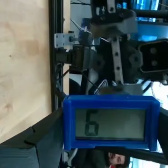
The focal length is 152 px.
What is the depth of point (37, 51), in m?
0.483
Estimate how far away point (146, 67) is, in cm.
23.2
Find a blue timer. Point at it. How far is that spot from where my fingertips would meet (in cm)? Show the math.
Where the fingertips would meet: at (108, 112), depth ≈ 11.0 cm
Blue timer: at (110, 122), depth ≈ 10.0 cm
Forward = object depth - fingertip depth = 10.0 - 11.0 = -1.0 cm
Right of the fingertips ≈ 0.1 cm
Down from the fingertips ≈ 0.5 cm
Straight-line distance = sqrt(forward^2 + right^2 + down^2) = sqrt((-1.0)^2 + 0.1^2 + 0.5^2) = 1.1 cm
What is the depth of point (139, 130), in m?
0.099
